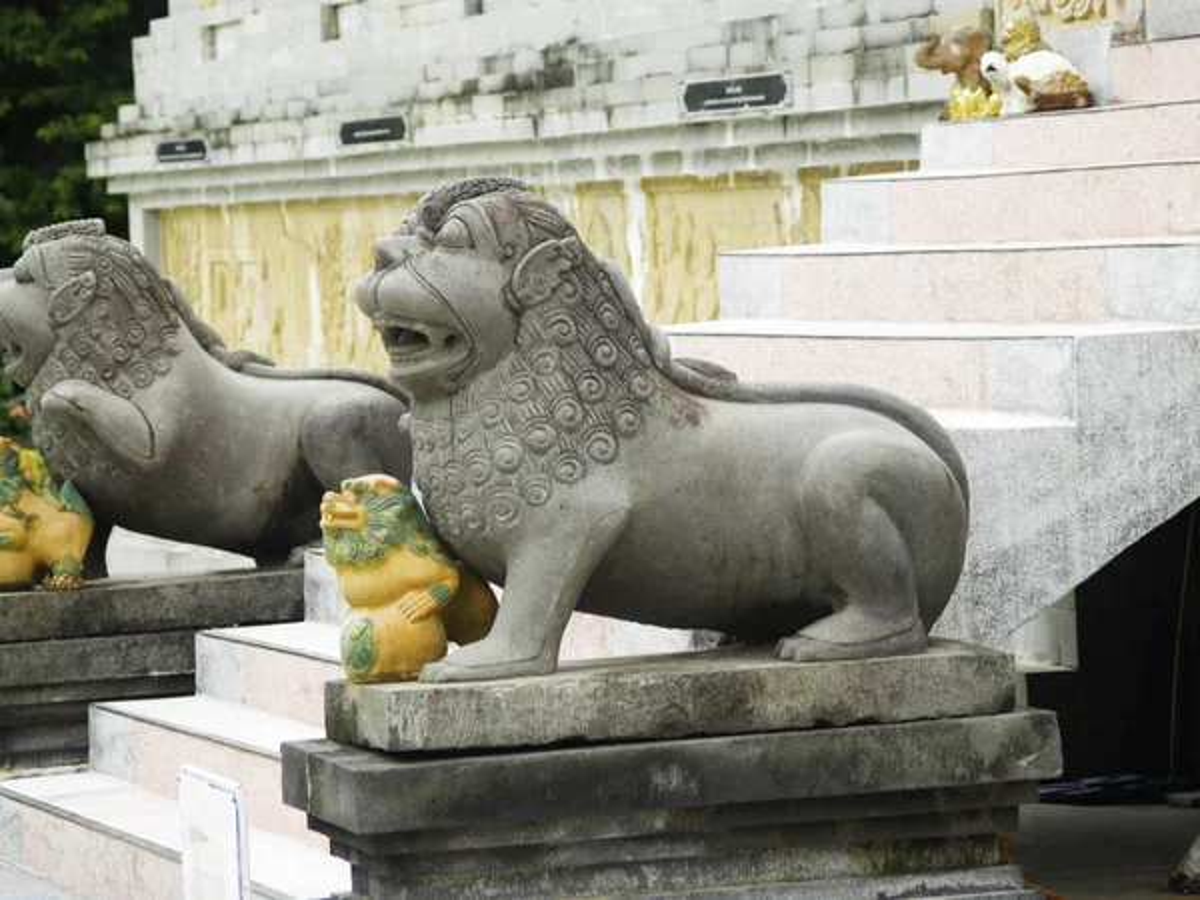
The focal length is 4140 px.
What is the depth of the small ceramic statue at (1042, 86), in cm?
1447.0
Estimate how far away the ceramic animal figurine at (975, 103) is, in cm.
1481.0
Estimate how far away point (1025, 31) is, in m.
14.857
